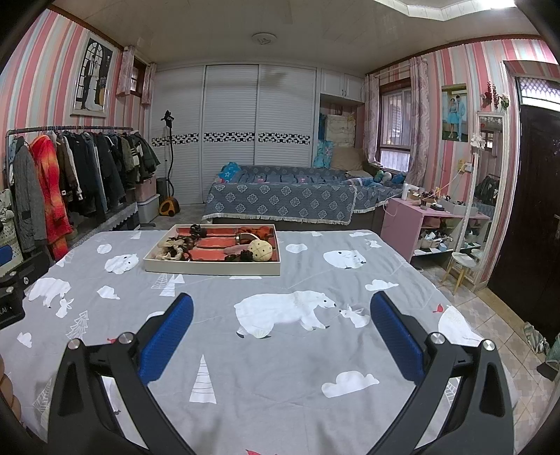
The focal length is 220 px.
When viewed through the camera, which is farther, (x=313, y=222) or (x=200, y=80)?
(x=200, y=80)

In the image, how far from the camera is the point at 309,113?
336.3 cm

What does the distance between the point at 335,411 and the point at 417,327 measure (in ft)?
0.685

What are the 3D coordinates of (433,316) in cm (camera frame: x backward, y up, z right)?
(-31.0, -16.5, 29.2)

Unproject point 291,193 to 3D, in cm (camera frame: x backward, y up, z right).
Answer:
(-178.2, 29.9, 9.3)

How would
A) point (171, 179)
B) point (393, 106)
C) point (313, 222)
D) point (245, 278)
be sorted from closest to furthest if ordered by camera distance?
point (245, 278) < point (313, 222) < point (393, 106) < point (171, 179)

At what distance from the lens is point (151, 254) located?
1.568ft

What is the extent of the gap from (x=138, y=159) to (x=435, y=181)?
11.394 feet

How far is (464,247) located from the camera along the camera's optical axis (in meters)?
1.709

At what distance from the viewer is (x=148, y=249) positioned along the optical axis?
0.537 metres

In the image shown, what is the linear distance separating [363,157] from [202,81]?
317.4cm

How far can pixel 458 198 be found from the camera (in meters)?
1.695

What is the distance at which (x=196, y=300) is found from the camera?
0.377 m

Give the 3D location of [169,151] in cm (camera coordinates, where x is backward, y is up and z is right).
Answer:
(-321.9, 135.9, -192.6)

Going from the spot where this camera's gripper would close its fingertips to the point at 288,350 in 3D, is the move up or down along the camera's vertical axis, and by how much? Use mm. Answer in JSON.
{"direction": "down", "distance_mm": 140}

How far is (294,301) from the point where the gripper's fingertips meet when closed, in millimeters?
278

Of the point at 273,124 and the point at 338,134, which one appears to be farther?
the point at 338,134

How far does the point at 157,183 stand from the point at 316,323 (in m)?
3.487

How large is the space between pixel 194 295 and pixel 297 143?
3.577 m

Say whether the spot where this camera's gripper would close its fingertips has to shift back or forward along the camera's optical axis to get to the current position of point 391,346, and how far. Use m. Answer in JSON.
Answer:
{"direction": "back", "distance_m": 0.055}

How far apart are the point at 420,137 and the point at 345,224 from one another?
150.9 centimetres

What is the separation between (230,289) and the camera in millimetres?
417

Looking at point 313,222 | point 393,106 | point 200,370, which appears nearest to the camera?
point 200,370

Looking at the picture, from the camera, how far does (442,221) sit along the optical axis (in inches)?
66.87

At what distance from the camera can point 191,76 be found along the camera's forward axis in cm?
278.6

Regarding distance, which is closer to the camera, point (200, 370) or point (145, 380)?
point (145, 380)

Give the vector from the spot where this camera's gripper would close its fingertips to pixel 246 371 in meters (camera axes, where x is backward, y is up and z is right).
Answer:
(-0.112, -0.154, -0.046)
